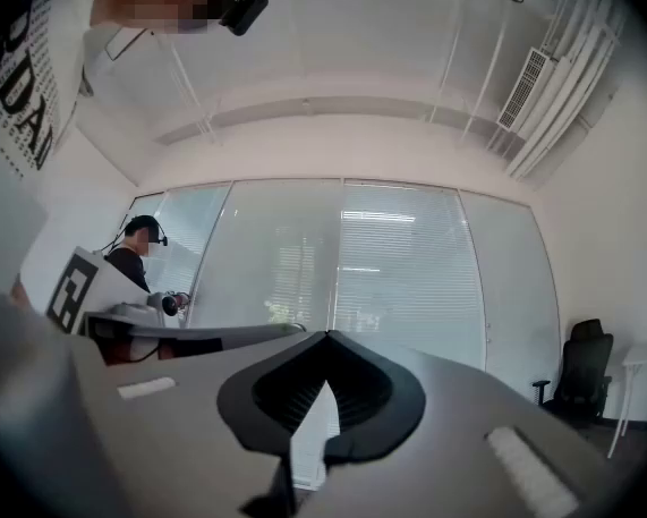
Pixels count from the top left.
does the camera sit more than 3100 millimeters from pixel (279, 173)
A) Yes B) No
B
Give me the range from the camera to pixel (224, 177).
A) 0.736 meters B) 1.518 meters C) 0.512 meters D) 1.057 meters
B
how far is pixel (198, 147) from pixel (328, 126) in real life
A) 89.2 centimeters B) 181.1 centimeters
B
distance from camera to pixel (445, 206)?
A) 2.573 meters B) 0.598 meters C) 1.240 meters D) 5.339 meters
C
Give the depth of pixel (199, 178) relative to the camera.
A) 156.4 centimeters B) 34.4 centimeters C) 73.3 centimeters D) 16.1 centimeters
A
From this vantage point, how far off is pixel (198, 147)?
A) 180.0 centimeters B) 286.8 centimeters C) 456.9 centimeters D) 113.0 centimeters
A
